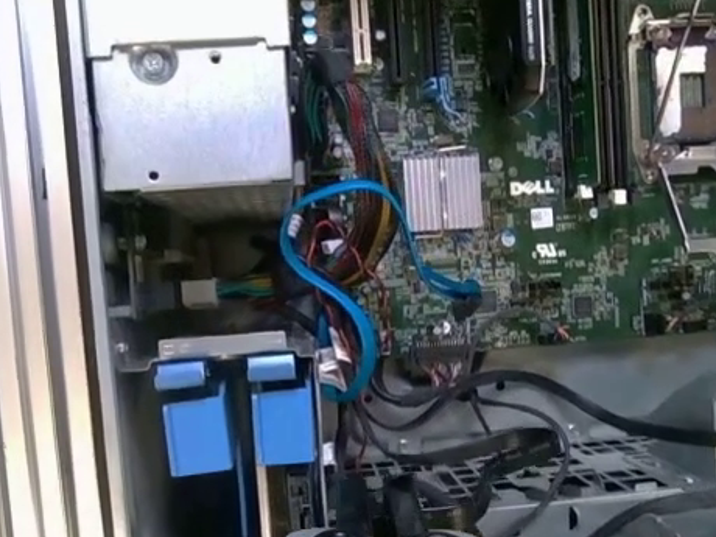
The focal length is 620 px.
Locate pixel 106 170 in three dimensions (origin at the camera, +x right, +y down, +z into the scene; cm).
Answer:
(-8.1, -3.1, 19.6)

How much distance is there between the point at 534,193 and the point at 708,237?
0.369ft

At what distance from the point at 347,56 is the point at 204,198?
155mm

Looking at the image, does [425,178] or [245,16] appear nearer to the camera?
[245,16]

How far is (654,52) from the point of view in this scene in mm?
375

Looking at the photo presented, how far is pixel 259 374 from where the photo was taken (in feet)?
0.681

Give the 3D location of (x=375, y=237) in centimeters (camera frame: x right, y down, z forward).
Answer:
(0.8, -1.4, 29.5)

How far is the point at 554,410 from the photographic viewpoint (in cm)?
37.9

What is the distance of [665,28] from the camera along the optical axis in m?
0.374

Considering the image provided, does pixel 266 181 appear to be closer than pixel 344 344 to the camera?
Yes

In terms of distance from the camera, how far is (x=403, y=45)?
35.6 cm

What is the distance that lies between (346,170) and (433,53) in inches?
3.17

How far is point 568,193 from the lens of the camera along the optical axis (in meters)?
0.367

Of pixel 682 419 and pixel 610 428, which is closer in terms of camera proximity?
pixel 682 419

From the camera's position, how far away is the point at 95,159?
19.6 cm

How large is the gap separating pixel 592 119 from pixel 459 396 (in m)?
0.168

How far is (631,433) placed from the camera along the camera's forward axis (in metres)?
0.343

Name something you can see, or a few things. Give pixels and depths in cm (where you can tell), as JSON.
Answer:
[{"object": "blue wire", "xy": [336, 296]}, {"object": "disk", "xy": [284, 427], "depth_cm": 21.2}, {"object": "black wires", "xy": [495, 430]}]
